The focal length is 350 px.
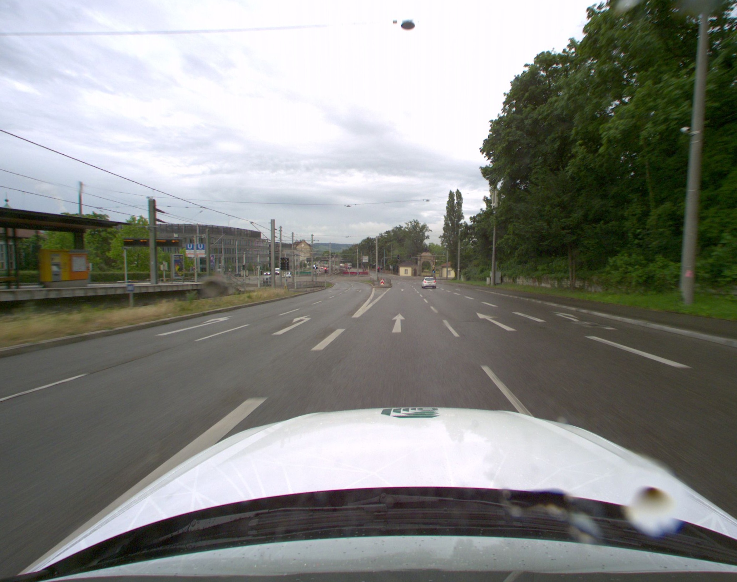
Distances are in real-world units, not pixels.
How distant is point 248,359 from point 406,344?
3.14 meters

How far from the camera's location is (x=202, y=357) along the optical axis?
23.8 feet

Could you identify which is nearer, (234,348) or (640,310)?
(234,348)

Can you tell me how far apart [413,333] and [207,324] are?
722cm

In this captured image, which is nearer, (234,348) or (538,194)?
(234,348)

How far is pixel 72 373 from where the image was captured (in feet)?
20.6

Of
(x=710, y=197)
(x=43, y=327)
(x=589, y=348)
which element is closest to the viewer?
(x=589, y=348)

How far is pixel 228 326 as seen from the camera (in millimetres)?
11467

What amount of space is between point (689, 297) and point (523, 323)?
6847 millimetres

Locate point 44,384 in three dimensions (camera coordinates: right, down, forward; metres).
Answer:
(-4.70, 1.34, 5.72)

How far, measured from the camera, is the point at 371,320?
12091 mm

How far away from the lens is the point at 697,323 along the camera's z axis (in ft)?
27.3

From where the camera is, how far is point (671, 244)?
49.9 ft

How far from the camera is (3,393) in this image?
5379mm

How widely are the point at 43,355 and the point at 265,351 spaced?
450cm

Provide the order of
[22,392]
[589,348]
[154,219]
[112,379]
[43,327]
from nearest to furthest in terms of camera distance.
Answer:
[22,392]
[112,379]
[589,348]
[43,327]
[154,219]

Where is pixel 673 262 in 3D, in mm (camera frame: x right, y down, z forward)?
(13720, -1240, 14107)

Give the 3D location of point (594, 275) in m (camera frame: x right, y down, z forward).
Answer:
(14.37, -0.98, 20.46)

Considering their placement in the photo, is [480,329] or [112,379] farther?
[480,329]

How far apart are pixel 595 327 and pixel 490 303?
8.24m

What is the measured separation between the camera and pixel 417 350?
22.8ft

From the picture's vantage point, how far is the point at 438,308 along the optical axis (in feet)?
50.3

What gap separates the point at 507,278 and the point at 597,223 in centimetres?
2127
